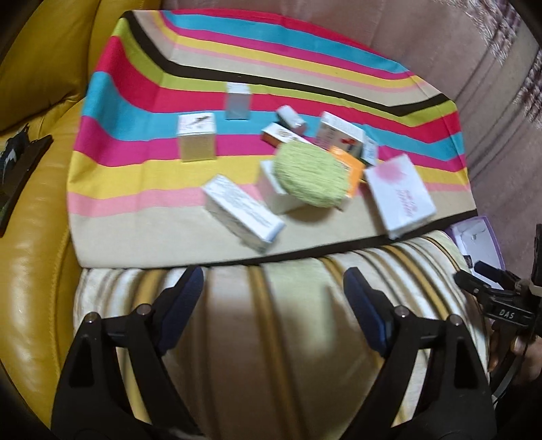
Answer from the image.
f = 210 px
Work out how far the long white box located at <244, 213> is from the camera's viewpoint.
about 6.5 inches
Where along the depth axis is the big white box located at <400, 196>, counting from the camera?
about 8.3 inches
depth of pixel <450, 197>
about 13.6 inches
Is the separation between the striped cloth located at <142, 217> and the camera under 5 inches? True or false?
false
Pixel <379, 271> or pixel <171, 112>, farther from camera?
pixel <171, 112>
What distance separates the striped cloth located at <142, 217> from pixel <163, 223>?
about 0.9 inches
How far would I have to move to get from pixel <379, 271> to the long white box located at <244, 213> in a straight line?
about 5.1 inches
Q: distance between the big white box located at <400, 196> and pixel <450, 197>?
about 11.2 inches
